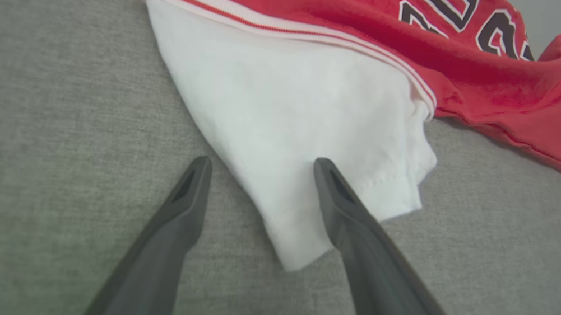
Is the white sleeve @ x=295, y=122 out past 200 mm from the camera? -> no
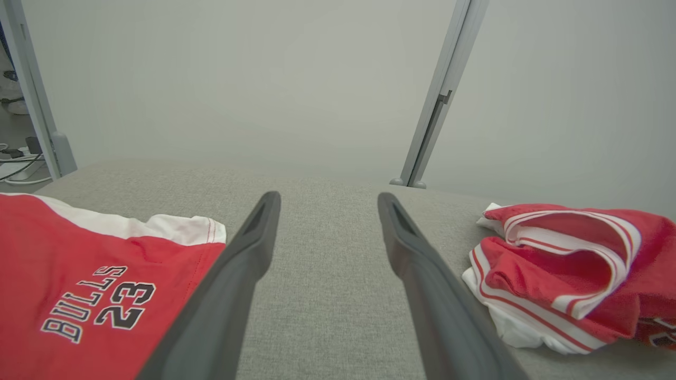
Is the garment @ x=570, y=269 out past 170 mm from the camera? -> yes
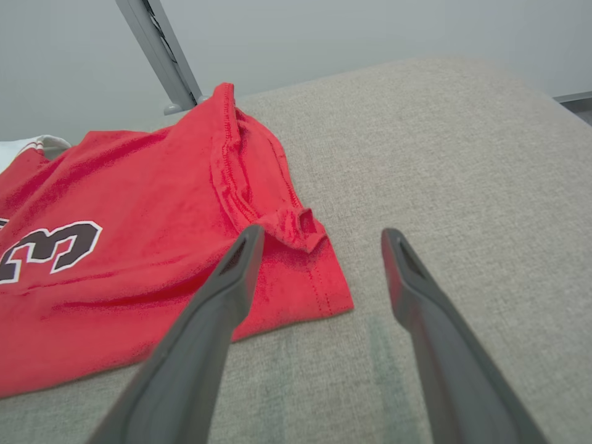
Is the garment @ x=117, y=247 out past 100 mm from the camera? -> yes
